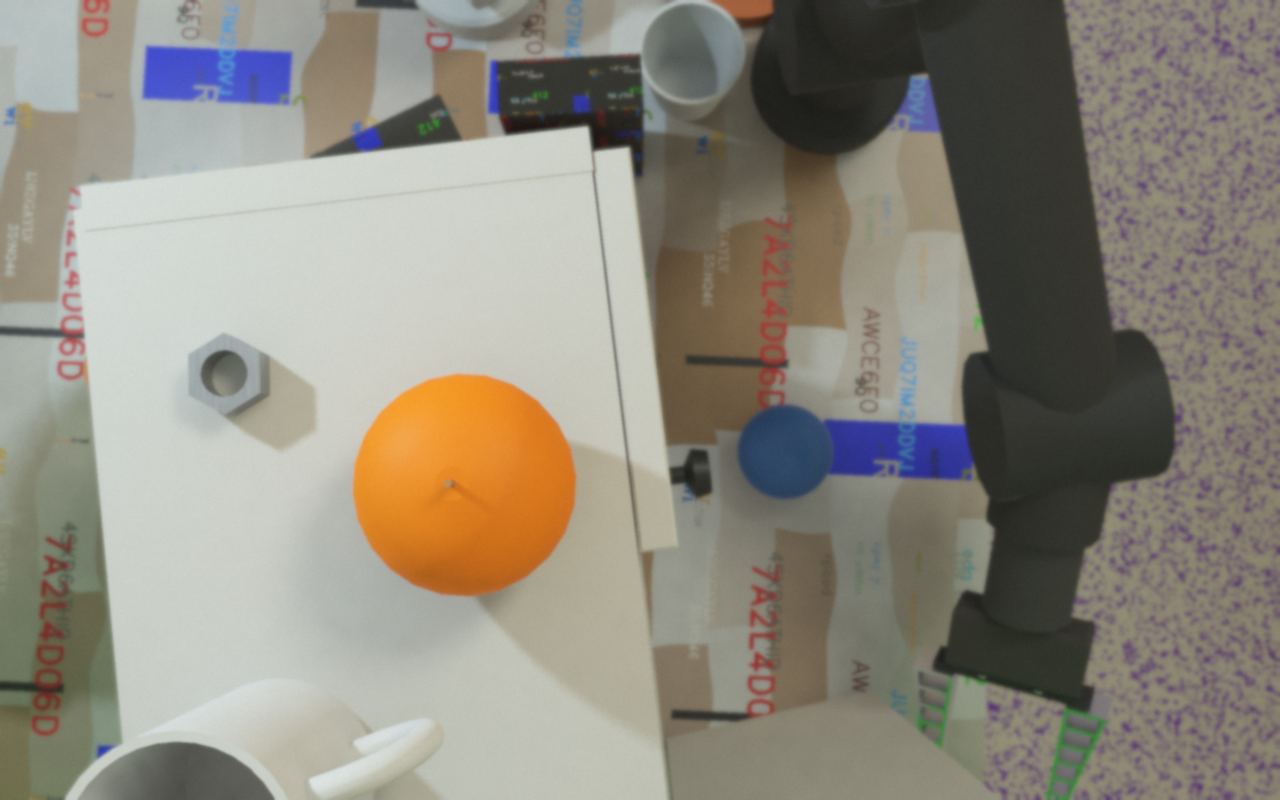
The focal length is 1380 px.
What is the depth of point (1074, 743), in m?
0.835
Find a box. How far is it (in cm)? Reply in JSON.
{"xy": [576, 99], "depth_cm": 83.3}
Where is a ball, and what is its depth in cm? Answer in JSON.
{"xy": [785, 451], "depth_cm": 92.9}
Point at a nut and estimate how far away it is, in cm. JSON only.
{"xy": [205, 368], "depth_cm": 49.8}
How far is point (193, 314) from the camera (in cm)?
50.9
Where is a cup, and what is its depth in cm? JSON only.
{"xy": [691, 57], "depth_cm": 101.2}
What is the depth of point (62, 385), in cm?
99.8
